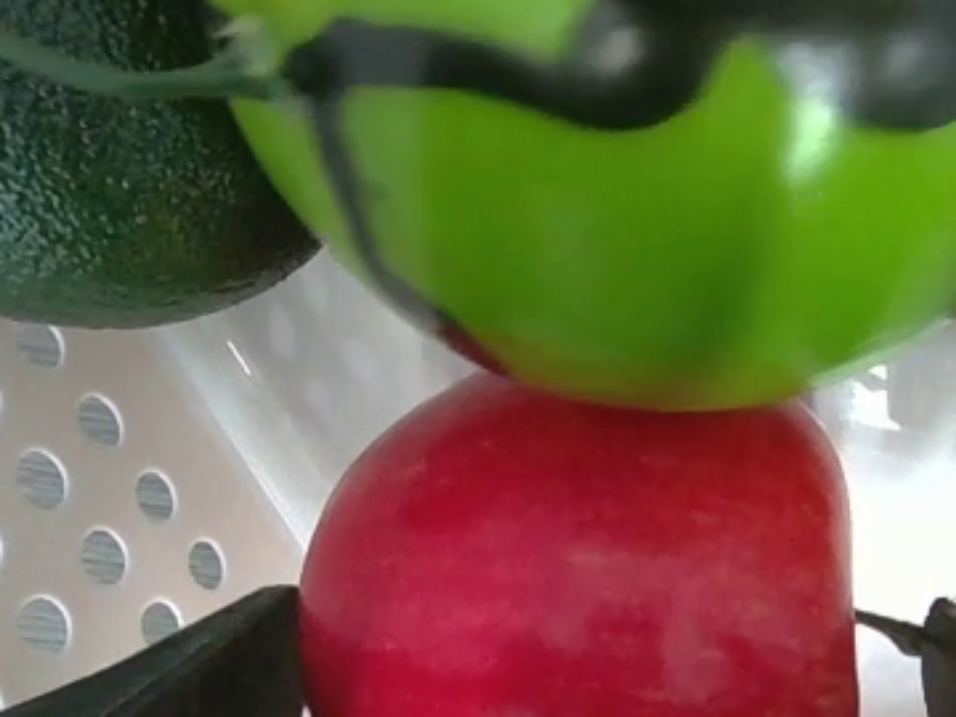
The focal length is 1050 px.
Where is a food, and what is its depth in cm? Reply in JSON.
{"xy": [577, 633], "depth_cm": 10.8}
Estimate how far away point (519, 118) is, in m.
0.073
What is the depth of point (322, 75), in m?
0.076
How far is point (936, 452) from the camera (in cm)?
17.3
